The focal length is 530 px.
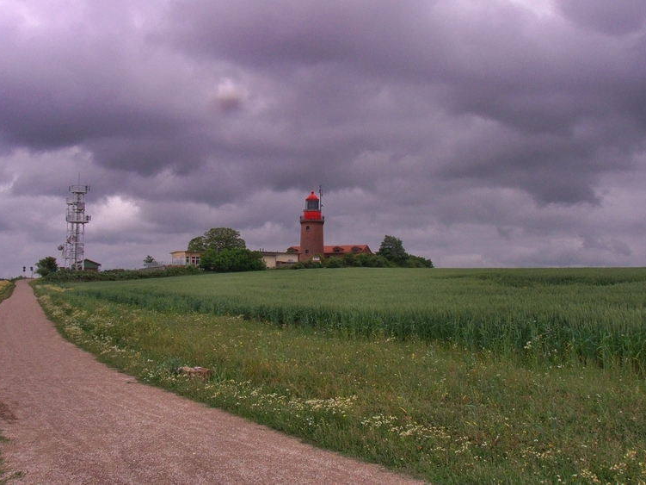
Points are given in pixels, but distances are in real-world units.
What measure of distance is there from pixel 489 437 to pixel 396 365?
4.11m

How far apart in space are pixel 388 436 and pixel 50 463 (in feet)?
12.4

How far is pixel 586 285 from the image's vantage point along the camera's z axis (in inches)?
943

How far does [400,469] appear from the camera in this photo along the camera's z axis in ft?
18.1

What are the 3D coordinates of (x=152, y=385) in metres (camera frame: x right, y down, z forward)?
(-3.18, 2.68, 9.90)

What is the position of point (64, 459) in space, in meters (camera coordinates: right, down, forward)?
(-2.85, 2.39, 5.83)

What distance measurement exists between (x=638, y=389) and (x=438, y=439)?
13.0 ft

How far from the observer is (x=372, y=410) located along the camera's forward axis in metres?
7.55

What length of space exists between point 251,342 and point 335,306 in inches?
232

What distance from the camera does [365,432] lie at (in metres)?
6.61

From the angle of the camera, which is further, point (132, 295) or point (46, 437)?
point (132, 295)

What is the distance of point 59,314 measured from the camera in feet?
85.7

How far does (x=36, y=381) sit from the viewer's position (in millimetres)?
10390

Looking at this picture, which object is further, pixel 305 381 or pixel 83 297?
pixel 83 297

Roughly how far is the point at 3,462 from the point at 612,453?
6.58m

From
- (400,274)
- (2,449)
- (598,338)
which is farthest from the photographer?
(400,274)

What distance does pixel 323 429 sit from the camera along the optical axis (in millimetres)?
6683

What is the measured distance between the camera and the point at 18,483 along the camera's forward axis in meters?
5.17

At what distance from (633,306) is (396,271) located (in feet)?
136

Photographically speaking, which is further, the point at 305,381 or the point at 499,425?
the point at 305,381

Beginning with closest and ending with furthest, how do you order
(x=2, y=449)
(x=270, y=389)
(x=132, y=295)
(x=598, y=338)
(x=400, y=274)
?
(x=2, y=449) → (x=270, y=389) → (x=598, y=338) → (x=132, y=295) → (x=400, y=274)

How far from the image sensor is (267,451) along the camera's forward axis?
6033 mm

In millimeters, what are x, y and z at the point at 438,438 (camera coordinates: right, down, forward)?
(1387, 2350, 6345)
